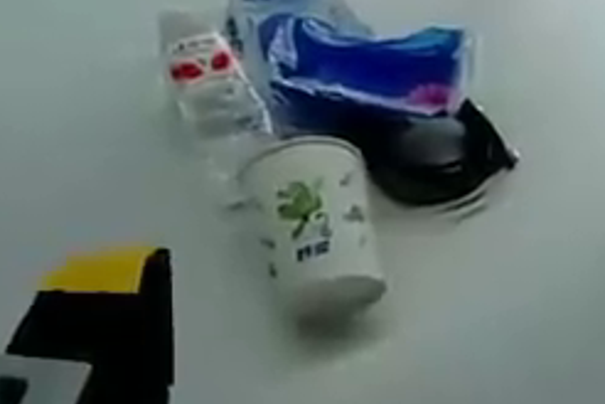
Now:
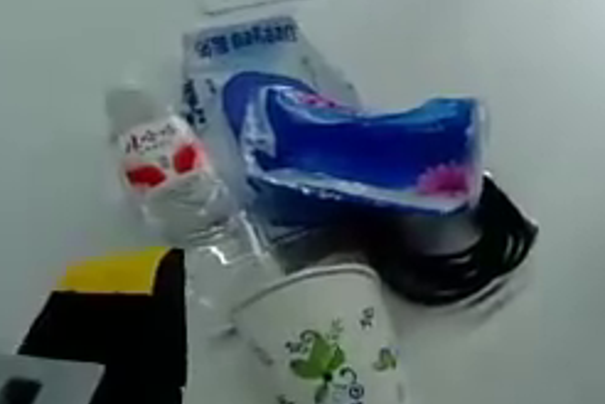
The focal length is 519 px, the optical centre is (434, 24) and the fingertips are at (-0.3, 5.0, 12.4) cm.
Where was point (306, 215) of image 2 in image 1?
[315, 117]
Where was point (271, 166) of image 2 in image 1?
[291, 75]
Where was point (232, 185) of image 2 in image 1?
[259, 92]
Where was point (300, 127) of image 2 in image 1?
[318, 47]
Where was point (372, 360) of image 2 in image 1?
[344, 212]
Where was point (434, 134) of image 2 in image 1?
[427, 57]
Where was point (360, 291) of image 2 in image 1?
[343, 159]
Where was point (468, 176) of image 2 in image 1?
[451, 92]
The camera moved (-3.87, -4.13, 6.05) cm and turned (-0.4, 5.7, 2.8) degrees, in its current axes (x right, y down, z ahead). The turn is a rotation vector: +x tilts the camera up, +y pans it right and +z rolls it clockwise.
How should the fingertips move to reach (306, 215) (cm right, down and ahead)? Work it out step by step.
In image 1: (315, 117)
Lens distortion: too large to triangulate
Estimated depth ≈ 26.8 cm
Right of the camera ≈ -7.1 cm
Down from the camera ≈ 10.6 cm
From the fingertips = (right, down, depth) − fingertips = (-7.1, 10.6, 26.8) − (-0.3, 5.0, 12.4) = (-6.8, 5.6, 14.4) cm
Would the fingertips close on that exact spot? no
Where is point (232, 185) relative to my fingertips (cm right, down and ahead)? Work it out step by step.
In image 1: (259, 92)
Lens distortion: too large to triangulate
Estimated depth ≈ 29.3 cm
Right of the camera ≈ -12.5 cm
Down from the camera ≈ 10.0 cm
From the fingertips = (right, down, depth) − fingertips = (-12.5, 10.0, 29.3) − (-0.3, 5.0, 12.4) = (-12.2, 5.0, 16.9) cm
Would the fingertips close on that exact spot? no
